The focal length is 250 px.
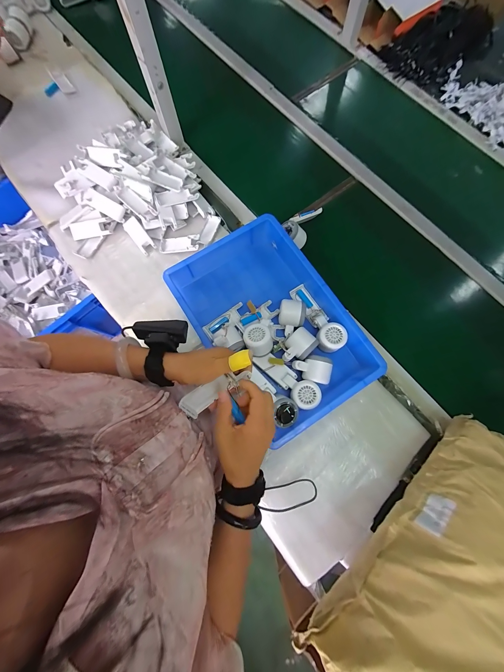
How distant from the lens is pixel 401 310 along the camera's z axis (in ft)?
2.475

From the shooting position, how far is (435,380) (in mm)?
663

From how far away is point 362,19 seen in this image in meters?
0.774

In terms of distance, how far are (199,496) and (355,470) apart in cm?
37.6

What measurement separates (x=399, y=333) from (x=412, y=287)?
0.141 m

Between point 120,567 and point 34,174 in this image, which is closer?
point 120,567

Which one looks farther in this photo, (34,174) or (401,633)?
(34,174)

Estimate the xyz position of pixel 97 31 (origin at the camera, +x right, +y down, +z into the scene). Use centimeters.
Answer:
(-57.4, -113.7, 92.3)

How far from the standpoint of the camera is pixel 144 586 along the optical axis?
19.9cm

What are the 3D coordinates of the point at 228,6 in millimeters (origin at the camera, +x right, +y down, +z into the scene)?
(-98, -1363, 1022)

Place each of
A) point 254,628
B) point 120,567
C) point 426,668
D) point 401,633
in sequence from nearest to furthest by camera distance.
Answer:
point 120,567, point 426,668, point 401,633, point 254,628

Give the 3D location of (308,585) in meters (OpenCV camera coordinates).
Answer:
(0.105, 0.466, 0.461)

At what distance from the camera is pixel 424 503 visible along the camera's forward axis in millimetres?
402

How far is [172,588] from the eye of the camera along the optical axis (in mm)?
205

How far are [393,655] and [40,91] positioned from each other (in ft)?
4.736

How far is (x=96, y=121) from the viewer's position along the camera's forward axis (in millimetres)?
734

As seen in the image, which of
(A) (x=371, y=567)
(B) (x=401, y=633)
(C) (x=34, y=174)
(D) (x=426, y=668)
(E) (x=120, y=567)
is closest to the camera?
(E) (x=120, y=567)

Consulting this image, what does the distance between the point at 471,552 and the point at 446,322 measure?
0.544 metres

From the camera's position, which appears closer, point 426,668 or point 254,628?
point 426,668

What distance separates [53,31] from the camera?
82.9 cm

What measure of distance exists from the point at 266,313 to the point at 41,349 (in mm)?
404

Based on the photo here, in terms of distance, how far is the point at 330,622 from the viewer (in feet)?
1.101

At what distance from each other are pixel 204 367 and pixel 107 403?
11.6cm
